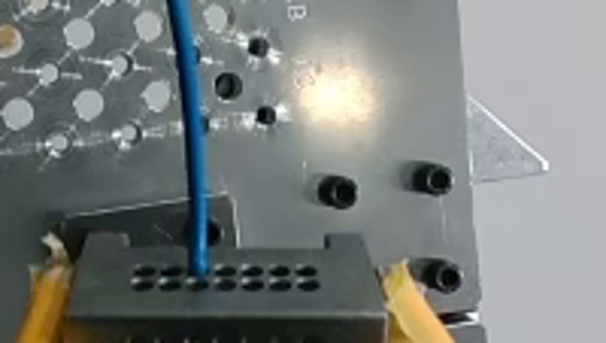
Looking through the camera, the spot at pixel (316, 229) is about 27.5 cm away.
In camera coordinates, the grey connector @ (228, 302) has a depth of 11.4 cm.
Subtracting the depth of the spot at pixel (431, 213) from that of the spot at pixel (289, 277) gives -16.4 cm.
